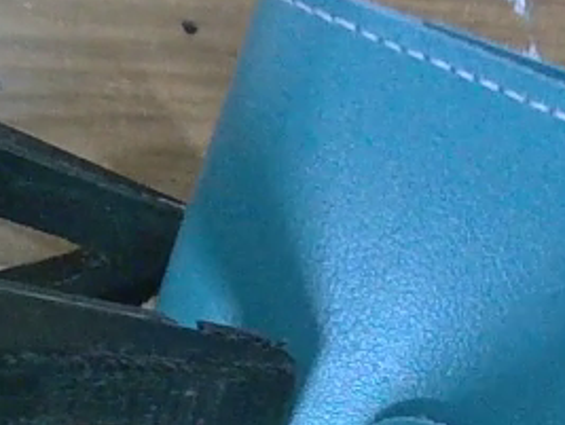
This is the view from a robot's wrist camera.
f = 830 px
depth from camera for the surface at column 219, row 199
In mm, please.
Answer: Approximately 109 mm.
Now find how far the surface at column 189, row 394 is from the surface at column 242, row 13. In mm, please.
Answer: Around 60 mm.
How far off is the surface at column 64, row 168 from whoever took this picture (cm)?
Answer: Approximately 11.4 cm.
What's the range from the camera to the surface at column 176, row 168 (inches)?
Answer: Looks like 5.2 in.
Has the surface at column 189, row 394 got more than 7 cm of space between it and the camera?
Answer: yes
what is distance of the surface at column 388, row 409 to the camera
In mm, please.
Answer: It's 99 mm away.
